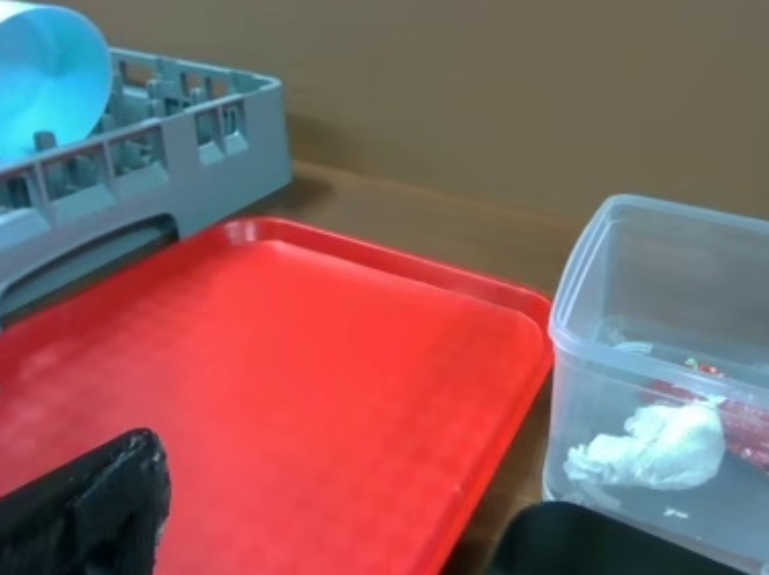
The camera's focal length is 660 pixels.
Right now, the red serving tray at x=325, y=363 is 326 mm from the gripper tips.
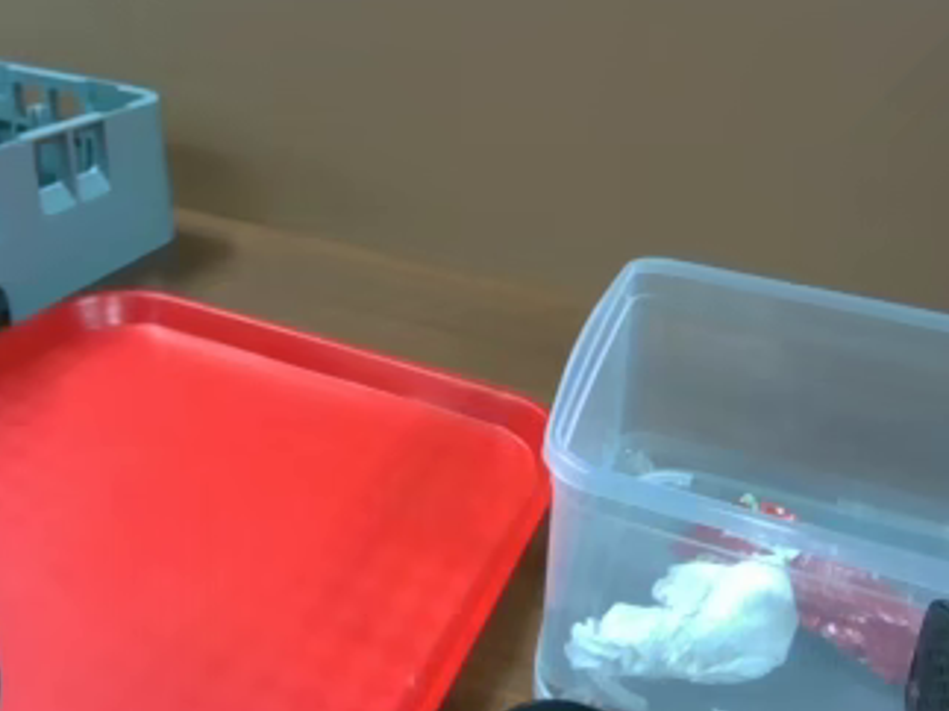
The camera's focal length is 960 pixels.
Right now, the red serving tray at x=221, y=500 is 326 mm from the gripper tips.
